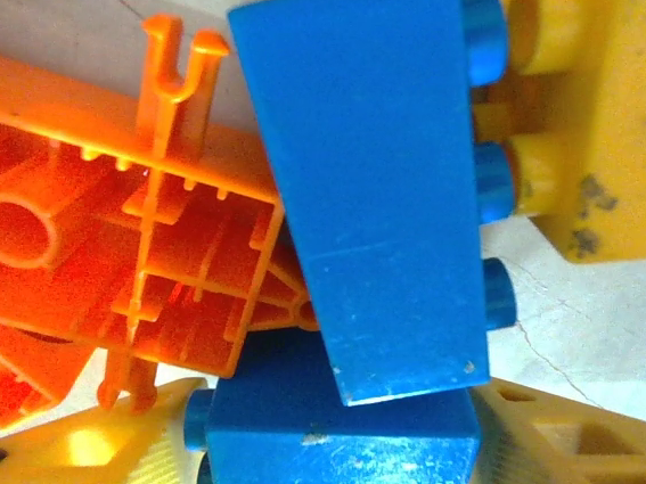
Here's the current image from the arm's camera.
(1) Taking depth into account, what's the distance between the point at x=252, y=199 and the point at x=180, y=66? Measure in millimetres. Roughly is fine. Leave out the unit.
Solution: 23
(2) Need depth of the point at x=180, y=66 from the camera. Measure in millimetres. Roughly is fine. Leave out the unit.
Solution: 67
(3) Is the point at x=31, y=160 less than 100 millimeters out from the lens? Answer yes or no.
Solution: yes
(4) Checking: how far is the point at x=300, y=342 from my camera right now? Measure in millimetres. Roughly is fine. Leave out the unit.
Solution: 76
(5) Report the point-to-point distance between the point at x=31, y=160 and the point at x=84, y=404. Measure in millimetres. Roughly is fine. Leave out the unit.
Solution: 68
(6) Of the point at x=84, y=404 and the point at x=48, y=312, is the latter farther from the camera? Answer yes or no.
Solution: no
